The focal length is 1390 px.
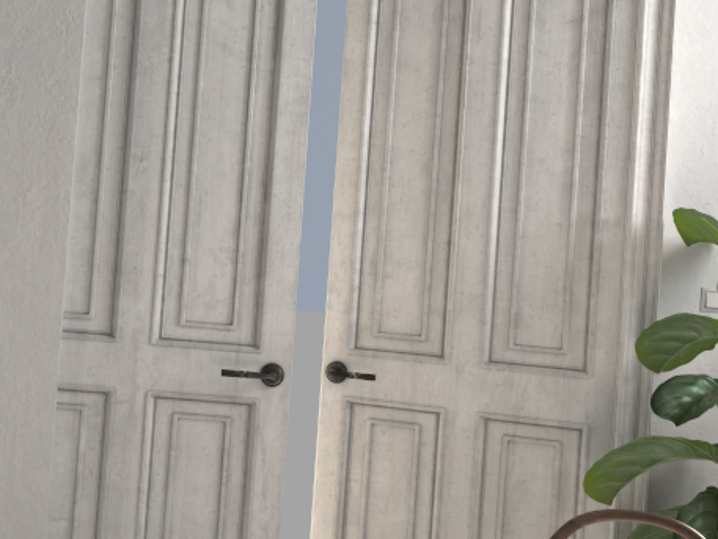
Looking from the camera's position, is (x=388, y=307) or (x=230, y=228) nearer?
(x=230, y=228)

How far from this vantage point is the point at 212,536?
4.73m

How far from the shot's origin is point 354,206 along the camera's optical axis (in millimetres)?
5100

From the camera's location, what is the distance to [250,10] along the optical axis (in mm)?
4735

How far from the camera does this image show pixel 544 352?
488 centimetres

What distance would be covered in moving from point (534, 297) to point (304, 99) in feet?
3.43

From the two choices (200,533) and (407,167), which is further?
(407,167)

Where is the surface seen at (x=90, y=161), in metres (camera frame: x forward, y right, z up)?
(4.70, -0.92, 0.37)

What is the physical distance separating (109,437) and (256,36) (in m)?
1.45

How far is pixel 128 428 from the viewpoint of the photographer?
4686mm

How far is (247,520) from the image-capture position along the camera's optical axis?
4711 millimetres

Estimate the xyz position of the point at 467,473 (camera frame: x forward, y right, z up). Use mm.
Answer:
(4937, 367, -703)

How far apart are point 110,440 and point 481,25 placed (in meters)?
1.94

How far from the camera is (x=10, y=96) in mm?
4642

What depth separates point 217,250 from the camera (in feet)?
15.5

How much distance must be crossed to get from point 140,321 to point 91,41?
3.20ft

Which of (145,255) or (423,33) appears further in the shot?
(423,33)

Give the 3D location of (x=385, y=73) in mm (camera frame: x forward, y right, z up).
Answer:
(5097, 96, 715)

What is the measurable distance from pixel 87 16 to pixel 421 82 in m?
1.22

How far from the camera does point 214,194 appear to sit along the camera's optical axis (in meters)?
4.73

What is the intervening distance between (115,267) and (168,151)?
437 mm
